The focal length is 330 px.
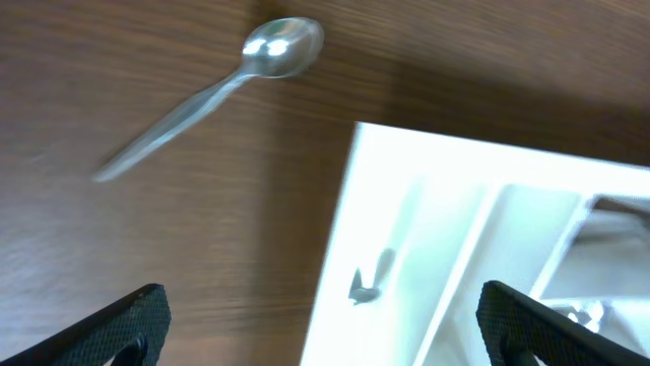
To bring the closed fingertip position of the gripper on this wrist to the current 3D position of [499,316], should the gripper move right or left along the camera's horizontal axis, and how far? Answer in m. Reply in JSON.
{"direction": "right", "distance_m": 0.046}

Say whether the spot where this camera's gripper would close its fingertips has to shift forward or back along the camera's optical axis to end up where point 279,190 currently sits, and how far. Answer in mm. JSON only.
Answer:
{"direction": "forward", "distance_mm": 116}

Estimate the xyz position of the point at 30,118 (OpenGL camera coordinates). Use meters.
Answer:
(-0.145, 0.032, -0.161)

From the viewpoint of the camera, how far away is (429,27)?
193 millimetres

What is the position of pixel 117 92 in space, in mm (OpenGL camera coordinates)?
(-106, 46, -165)

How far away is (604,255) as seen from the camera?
0.313 m

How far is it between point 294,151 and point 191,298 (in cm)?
12.6

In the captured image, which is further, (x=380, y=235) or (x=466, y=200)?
(x=380, y=235)

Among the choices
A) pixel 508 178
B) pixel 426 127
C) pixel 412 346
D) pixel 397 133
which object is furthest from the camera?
pixel 412 346

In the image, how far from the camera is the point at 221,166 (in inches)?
7.69

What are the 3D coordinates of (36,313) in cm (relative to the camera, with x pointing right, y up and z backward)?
(-18.0, -8.1, -20.3)

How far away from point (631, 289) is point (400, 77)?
0.969 feet

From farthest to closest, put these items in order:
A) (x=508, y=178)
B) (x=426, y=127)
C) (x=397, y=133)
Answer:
1. (x=426, y=127)
2. (x=508, y=178)
3. (x=397, y=133)

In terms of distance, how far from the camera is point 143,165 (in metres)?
0.183

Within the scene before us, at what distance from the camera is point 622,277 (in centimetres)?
30.3

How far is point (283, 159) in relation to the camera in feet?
0.668

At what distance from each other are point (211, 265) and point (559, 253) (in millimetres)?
242

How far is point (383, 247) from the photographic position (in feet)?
0.822

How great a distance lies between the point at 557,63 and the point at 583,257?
18.9cm

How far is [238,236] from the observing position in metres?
0.217

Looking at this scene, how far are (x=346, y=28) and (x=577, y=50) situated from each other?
16.9 centimetres

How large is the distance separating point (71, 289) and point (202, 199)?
0.327ft

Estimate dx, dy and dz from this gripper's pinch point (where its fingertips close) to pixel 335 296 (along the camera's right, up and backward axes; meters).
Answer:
(0.007, -0.034, -0.104)

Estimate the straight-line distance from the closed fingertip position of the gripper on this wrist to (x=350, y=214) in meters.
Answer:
0.083

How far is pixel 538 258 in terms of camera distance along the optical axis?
23.7 centimetres

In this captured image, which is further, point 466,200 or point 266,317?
point 266,317

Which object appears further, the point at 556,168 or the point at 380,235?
the point at 380,235
